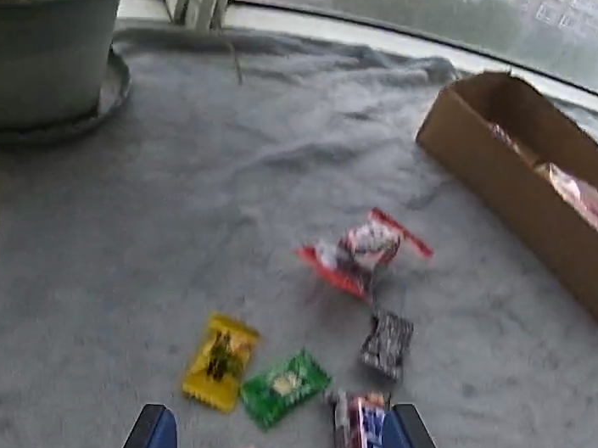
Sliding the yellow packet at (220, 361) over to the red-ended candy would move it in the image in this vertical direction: up.
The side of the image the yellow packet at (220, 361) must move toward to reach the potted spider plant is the left.
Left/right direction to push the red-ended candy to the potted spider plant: left.
